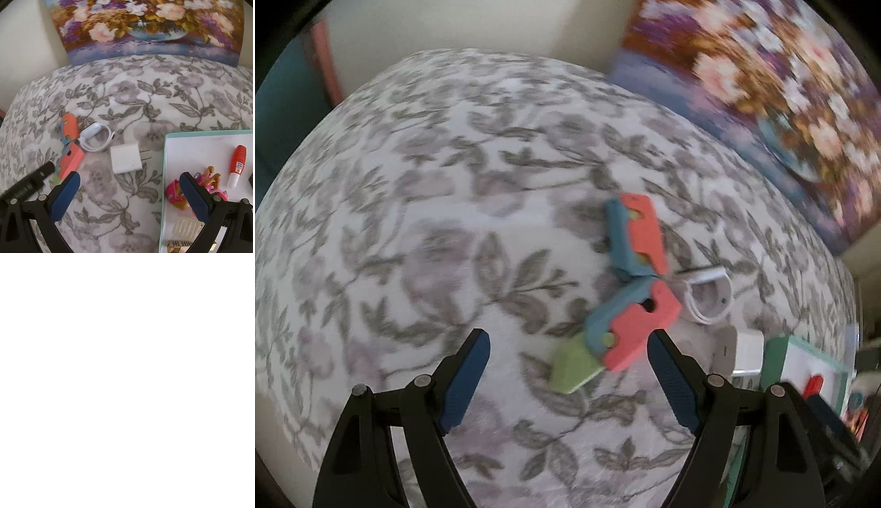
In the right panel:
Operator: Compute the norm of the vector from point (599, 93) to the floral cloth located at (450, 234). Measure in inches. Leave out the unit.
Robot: 10.9
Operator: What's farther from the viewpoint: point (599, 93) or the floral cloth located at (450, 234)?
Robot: point (599, 93)
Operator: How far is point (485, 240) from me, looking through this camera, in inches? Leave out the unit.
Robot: 6.8
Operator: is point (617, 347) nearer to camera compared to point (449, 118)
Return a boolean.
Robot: true
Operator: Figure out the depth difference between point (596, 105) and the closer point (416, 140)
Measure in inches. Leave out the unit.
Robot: 2.1
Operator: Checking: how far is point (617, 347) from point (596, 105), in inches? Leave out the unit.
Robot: 11.1
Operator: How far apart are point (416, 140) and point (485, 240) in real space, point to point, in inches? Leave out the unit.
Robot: 6.6
